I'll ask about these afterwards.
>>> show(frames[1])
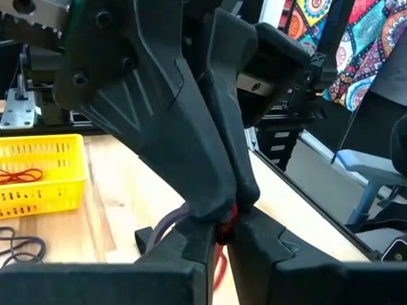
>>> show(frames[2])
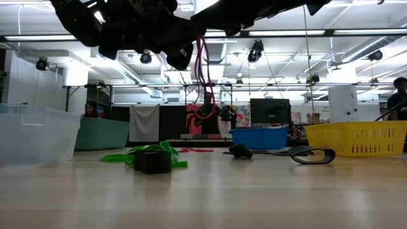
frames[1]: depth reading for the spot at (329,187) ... 82.5 inches
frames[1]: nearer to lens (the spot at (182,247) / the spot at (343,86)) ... the spot at (182,247)
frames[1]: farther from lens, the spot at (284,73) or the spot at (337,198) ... the spot at (337,198)
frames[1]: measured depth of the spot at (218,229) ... 3.4 inches
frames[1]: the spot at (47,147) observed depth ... 15.7 inches
